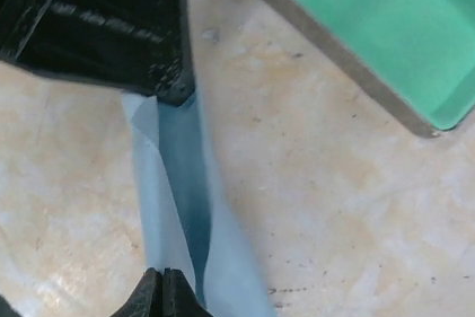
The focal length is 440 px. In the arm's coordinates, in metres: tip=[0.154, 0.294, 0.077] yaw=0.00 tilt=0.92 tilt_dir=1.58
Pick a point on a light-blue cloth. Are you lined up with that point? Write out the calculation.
Light-blue cloth: pixel (193, 235)
Where the gripper would land if lowered vertically: (168, 265)
Gap right in the image ≈ 0.012 m
Gap up in the image ≈ 0.014 m
Image right, in the arm's axes = (cos(yaw), sin(yaw)) = (cos(0.00), sin(0.00)) = (1.000, 0.000)
Image up, in the arm's axes = (-sin(yaw), cos(yaw)) = (0.000, 1.000)
Move = gap right × image right + gap up × image up = 0.012 × (1.000, 0.000) + 0.014 × (0.000, 1.000) = (0.012, 0.014) m
Goal = tip + move = (0.154, 0.294) + (0.012, 0.014) = (0.166, 0.308) m
Distance to move = √(0.012² + 0.014²) = 0.018 m
Lined up (within 0.02 m)? 0.018 < 0.02, so yes
